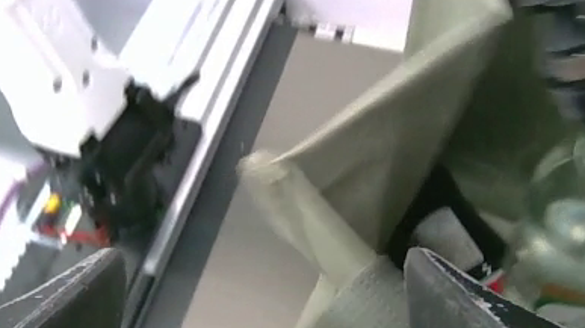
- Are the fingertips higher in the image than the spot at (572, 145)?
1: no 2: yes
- 1
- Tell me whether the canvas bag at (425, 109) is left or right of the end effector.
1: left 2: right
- 2
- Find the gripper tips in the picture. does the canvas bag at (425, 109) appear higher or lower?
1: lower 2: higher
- 2
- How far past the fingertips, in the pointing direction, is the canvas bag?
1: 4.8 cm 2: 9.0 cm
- 2
